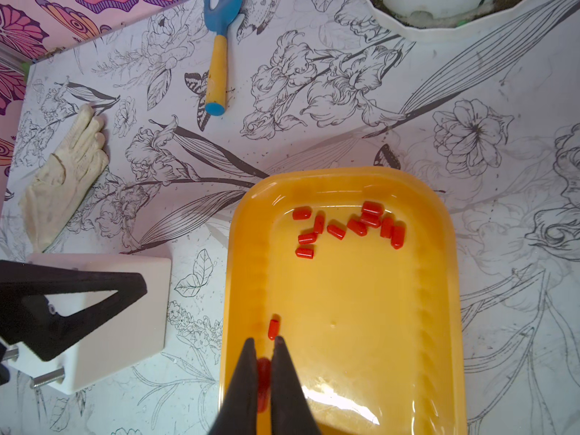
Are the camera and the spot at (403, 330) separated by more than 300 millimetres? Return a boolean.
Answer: false
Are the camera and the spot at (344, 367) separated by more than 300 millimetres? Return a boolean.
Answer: false
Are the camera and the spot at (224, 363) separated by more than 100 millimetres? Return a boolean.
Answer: true
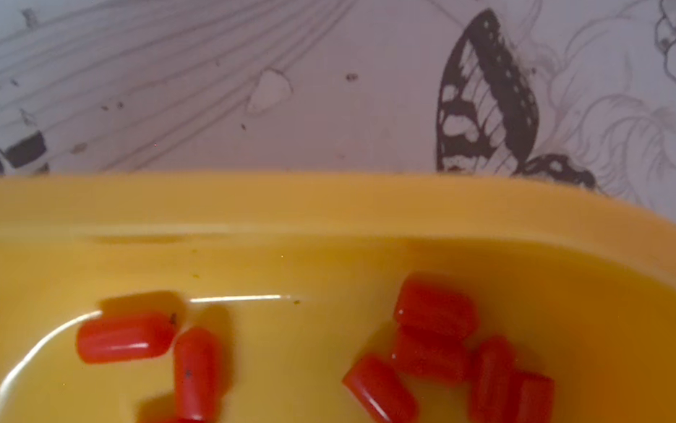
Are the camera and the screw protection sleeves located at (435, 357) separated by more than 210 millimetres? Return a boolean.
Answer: false
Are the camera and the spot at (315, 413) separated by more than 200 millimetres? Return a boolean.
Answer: false
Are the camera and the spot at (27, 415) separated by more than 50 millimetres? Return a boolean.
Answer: true
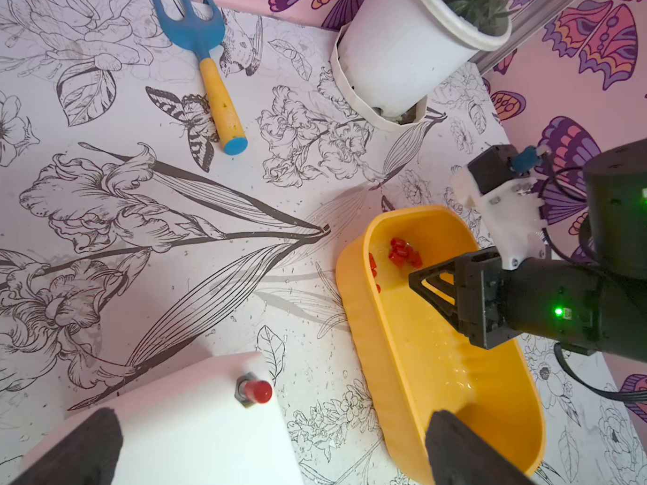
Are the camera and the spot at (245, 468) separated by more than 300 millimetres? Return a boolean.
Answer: false
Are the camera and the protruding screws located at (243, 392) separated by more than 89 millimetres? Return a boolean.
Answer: true
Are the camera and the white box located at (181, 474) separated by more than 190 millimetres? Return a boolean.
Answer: false
